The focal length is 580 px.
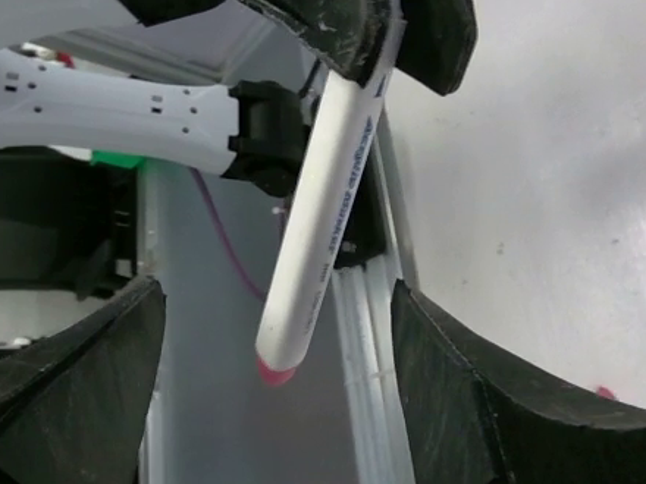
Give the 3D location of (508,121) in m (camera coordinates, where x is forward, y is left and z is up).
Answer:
(0.454, -0.145, 0.095)

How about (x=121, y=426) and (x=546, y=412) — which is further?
(x=121, y=426)

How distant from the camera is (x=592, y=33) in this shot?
0.408 m

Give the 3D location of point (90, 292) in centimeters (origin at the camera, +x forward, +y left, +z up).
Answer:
(145.0, 59.5, -12.9)

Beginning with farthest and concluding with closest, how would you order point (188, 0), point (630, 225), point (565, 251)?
point (565, 251)
point (630, 225)
point (188, 0)

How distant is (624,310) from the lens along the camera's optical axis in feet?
1.209

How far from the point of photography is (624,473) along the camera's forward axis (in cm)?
4.9

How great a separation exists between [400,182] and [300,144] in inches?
4.06

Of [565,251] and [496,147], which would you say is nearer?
[565,251]

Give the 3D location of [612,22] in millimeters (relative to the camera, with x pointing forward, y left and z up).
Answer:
(397, -199, 151)

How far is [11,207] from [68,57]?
915 mm

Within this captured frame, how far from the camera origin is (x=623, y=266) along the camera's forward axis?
0.373 metres

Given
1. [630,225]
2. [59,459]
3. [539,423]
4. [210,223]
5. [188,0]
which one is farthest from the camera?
[210,223]

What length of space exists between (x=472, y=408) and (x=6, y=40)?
329mm

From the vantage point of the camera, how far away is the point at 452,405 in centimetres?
9.0

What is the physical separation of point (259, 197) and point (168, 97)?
280 mm

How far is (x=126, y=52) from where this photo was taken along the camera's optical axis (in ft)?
2.540

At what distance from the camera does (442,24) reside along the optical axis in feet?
0.352

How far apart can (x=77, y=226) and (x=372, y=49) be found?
1.646m

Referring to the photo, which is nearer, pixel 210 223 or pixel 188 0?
pixel 188 0

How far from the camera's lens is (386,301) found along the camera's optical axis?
0.526 metres

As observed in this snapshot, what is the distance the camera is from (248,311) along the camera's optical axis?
2.329ft
